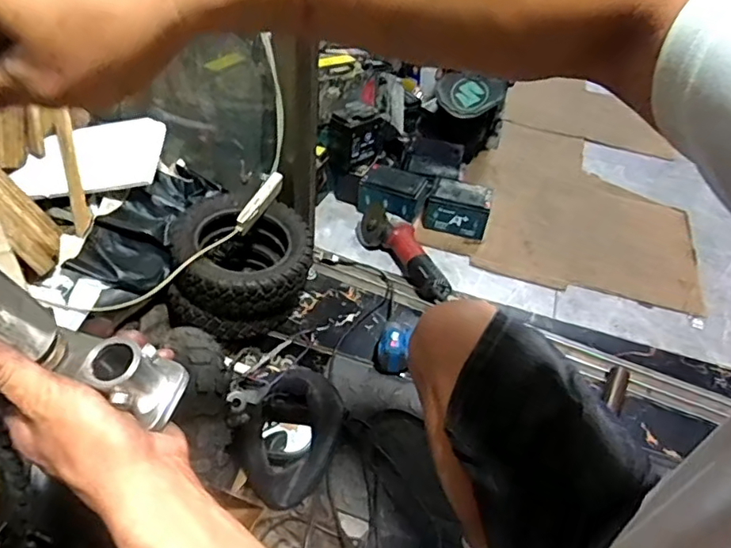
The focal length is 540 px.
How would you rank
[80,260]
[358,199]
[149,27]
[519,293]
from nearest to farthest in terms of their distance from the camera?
[149,27] → [80,260] → [519,293] → [358,199]

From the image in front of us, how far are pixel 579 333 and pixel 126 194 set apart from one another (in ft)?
3.178

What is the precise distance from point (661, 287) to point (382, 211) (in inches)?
26.96

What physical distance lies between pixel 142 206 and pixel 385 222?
0.519 m

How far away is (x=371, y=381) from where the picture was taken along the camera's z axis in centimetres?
102.9

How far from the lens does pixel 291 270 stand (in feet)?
3.221

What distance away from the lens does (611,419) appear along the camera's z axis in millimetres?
615

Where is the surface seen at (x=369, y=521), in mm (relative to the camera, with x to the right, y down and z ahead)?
(6, 397, 875)

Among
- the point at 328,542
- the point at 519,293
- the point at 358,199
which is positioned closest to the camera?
the point at 328,542

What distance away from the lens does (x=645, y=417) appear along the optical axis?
39.38 inches

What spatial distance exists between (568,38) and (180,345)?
613mm

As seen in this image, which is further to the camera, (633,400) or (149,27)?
(633,400)

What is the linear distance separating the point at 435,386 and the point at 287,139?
63.0cm

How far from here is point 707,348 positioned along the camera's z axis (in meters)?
1.151

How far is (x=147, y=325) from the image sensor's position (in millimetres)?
1058

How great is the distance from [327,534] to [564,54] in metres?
0.790

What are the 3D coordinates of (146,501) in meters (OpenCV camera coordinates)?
(-0.124, 0.129, 0.308)

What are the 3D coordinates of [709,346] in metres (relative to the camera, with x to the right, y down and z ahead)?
(0.729, 0.154, 1.156)

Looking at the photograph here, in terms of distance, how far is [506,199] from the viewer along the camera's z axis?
1.483 metres

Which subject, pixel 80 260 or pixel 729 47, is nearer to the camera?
pixel 729 47

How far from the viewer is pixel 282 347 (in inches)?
42.78

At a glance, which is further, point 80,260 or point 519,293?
point 519,293

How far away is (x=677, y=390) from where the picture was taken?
3.441 ft
